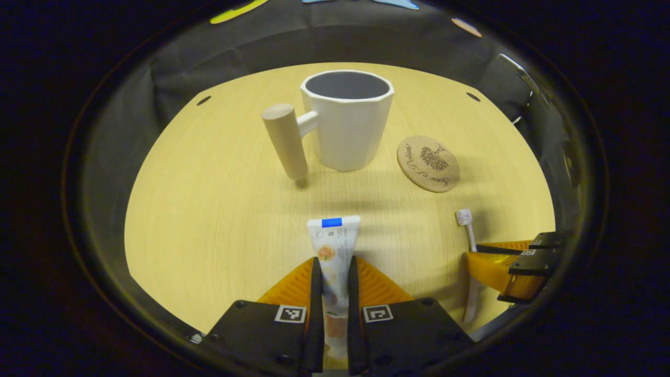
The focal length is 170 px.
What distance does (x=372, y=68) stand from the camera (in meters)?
0.368

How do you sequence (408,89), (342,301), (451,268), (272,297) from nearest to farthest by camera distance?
(272,297)
(342,301)
(451,268)
(408,89)

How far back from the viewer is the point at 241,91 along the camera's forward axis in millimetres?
332

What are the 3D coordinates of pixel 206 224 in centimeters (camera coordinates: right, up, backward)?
(-17.1, -5.1, -16.8)

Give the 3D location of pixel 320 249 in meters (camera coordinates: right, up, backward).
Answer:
(-0.013, -0.056, -0.130)

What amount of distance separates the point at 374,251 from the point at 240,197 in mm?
172

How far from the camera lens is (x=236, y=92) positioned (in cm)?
33.7

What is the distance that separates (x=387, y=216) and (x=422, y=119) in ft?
0.686

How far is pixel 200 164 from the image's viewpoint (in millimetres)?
213

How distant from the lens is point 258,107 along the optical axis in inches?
10.75

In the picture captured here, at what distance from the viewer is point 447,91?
0.311 m

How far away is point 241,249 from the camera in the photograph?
0.156 meters

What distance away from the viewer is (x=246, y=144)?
0.733 ft

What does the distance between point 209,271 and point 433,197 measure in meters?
0.300

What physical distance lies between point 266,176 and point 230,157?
83 millimetres

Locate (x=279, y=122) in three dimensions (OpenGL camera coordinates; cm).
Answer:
(-3.7, 5.0, -9.7)

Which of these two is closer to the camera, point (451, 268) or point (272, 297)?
point (272, 297)

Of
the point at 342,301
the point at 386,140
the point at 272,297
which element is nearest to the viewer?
the point at 272,297

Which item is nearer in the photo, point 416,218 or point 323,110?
point 323,110

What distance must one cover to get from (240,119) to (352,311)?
360 millimetres

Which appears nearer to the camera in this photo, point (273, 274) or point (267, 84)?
point (273, 274)

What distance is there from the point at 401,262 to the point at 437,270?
0.159ft

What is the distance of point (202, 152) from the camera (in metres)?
0.225
